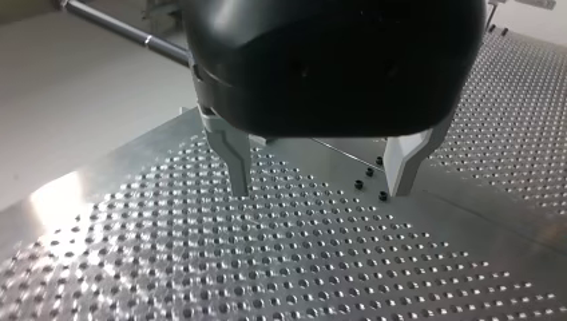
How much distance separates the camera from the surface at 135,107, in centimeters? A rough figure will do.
181 cm.
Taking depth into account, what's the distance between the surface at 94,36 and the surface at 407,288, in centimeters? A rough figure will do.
242 cm.
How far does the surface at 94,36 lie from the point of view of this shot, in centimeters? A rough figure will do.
229 cm.
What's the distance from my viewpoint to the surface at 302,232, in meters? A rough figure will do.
0.41 m.
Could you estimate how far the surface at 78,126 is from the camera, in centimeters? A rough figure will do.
166 cm.
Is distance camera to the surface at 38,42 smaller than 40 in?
Nope.
